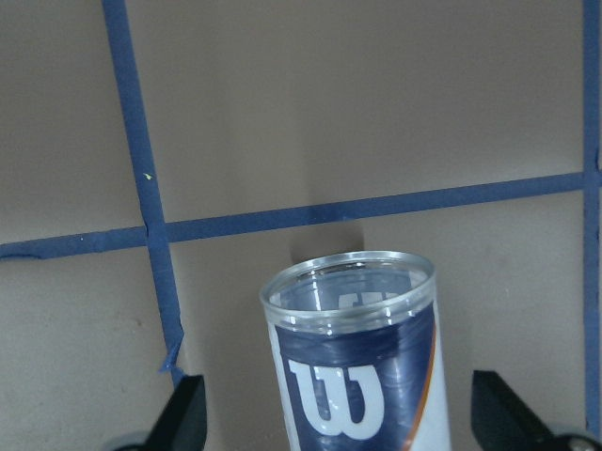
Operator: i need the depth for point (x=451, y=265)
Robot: Its depth is about 234 mm.
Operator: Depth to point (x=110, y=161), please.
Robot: I'd say 203 mm.
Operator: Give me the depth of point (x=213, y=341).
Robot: 223 mm from the camera.
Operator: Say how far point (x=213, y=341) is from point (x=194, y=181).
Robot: 82 mm or so.
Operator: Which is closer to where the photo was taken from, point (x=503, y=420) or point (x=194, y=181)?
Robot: Pretty sure it's point (x=503, y=420).
